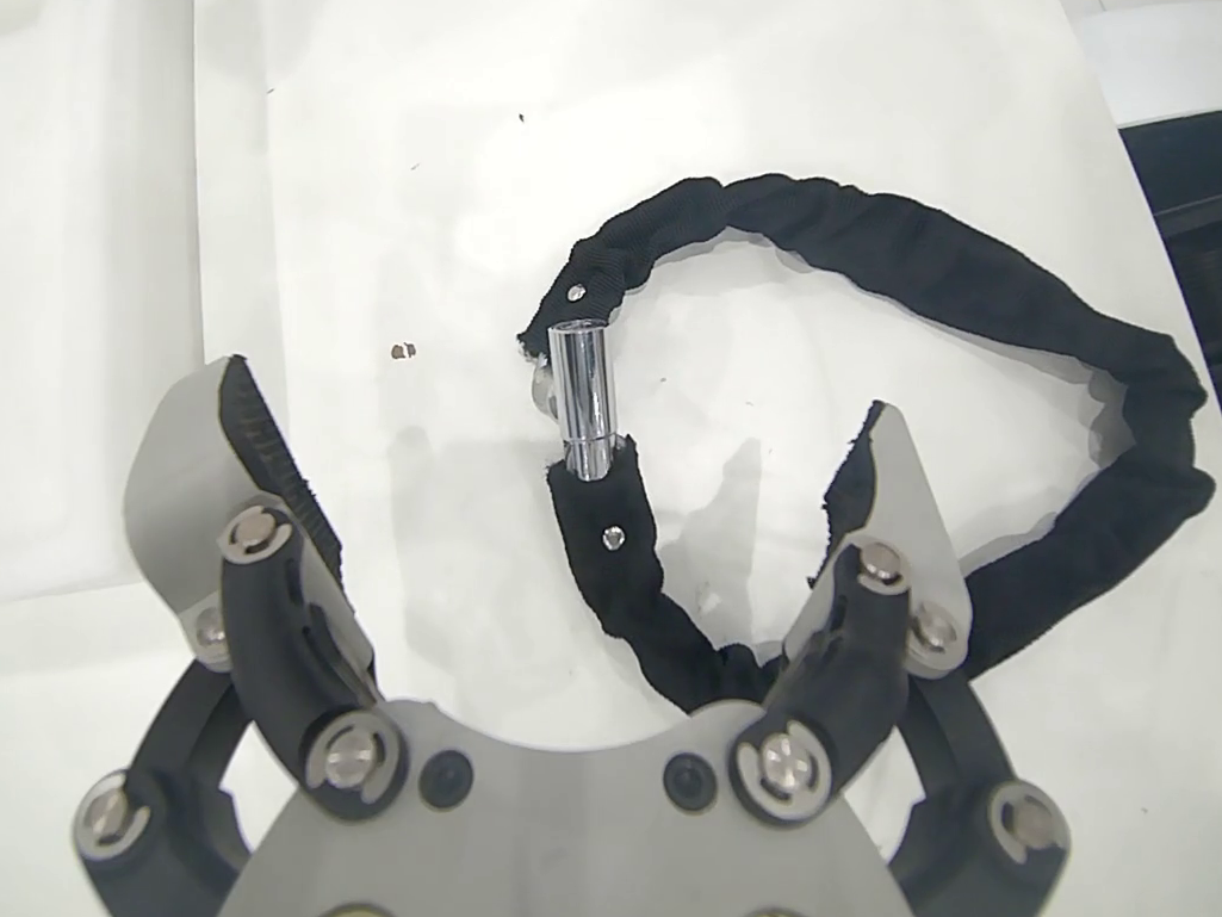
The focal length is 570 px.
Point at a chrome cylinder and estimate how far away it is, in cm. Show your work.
Position in the image: (577, 344)
Edge pixels: (575, 321), (593, 479)
Apparent size = √((593 − 575)² + (479 − 321)²) = 159 px
Real size ≈ 4.9 cm
Depth = focal length × real size ÷ apparent size = 570 × 4.9 ÷ 159 = 17.6 cm
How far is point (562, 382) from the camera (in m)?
0.18
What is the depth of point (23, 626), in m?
0.20
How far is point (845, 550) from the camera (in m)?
0.09
